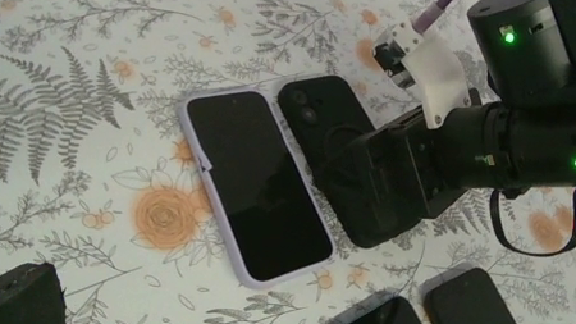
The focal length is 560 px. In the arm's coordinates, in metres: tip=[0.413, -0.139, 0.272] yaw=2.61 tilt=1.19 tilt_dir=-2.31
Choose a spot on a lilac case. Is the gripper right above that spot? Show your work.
Lilac case: at (268, 92)
Spot straight below the gripper: below the picture
Error right in the picture ≈ 0.076 m
Error up in the picture ≈ 0.271 m
Picture right, in the arm's axes = (cos(yaw), sin(yaw)) = (cos(2.61), sin(2.61)) = (-0.862, 0.507)
Picture up, in the arm's axes = (-sin(yaw), cos(yaw)) = (-0.507, -0.862)
Move = error right · picture right + error up · picture up = 0.076 · (-0.862, 0.507) + 0.271 · (-0.507, -0.862) = (-0.203, -0.195) m
New position = tip + move = (0.413, -0.139) + (-0.203, -0.195) = (0.210, -0.334) m
Length of the move = √((-0.203)² + (-0.195)²) = 0.281 m
Lined up (within 0.02 m)? 0.281 ≥ 0.02, so no
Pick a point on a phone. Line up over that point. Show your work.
Phone: at (272, 224)
Spot straight below the gripper: below the picture
Error right in the picture ≈ 0.082 m
Error up in the picture ≈ 0.146 m
Picture right, in the arm's axes = (cos(yaw), sin(yaw)) = (cos(2.61), sin(2.61)) = (-0.862, 0.507)
Picture up, in the arm's axes = (-sin(yaw), cos(yaw)) = (-0.507, -0.862)
Move = error right · picture right + error up · picture up = 0.082 · (-0.862, 0.507) + 0.146 · (-0.507, -0.862) = (-0.145, -0.084) m
New position = tip + move = (0.413, -0.139) + (-0.145, -0.084) = (0.268, -0.223) m
Length of the move = √((-0.145)² + (-0.084)²) = 0.168 m
Already lined up (within 0.02 m)? 0.168 ≥ 0.02, so no
